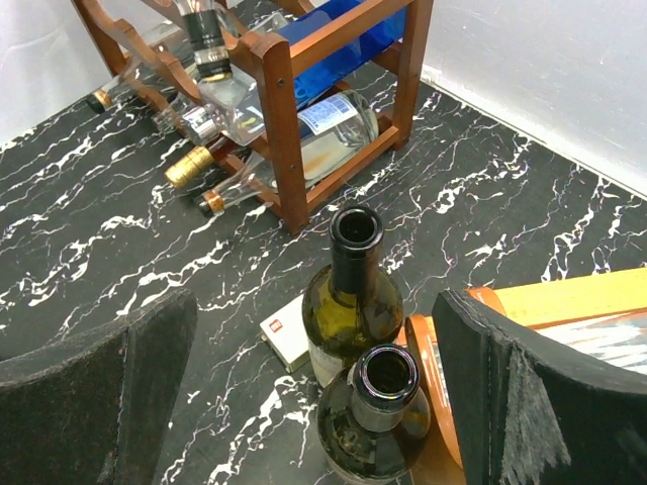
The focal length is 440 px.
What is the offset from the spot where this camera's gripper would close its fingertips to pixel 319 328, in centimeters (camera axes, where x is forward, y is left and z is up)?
(15.3, 0.0, -4.0)

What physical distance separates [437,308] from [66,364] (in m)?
0.109

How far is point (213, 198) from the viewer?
531 mm

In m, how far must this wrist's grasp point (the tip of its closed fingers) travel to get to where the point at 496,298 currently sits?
0.086

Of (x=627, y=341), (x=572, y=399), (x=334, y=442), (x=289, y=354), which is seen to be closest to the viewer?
(x=572, y=399)

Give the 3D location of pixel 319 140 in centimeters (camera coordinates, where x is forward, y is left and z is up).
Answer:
(56.1, 0.4, 12.9)

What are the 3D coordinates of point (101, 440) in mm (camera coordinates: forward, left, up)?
(88, 44, -40)

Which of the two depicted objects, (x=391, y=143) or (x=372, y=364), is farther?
(x=391, y=143)

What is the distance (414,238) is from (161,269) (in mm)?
322

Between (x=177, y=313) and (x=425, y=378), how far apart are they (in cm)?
21.6

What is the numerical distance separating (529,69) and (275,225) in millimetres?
418

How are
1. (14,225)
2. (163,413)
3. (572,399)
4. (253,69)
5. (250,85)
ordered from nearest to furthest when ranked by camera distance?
(572,399), (163,413), (253,69), (250,85), (14,225)

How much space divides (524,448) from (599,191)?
0.621 meters

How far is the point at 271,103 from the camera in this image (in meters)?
0.382

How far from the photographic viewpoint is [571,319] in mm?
194

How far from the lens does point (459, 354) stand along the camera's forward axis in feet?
0.402

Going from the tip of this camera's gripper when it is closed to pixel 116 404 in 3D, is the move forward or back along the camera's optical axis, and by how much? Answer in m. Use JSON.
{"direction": "back", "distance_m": 0.055}

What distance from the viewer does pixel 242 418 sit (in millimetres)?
456

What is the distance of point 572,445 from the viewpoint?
0.217ft

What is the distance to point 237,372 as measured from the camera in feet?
1.580

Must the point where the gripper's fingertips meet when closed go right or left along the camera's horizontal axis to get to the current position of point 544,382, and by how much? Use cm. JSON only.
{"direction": "right", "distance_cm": 4.1}

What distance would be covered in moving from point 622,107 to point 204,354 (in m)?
0.603

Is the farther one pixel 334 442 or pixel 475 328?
pixel 334 442

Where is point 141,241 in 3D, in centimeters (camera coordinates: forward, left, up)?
(57.5, 23.6, 0.1)

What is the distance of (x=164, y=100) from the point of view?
0.658 m

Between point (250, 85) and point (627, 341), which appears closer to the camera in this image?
point (627, 341)

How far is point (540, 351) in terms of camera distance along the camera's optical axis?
0.291ft
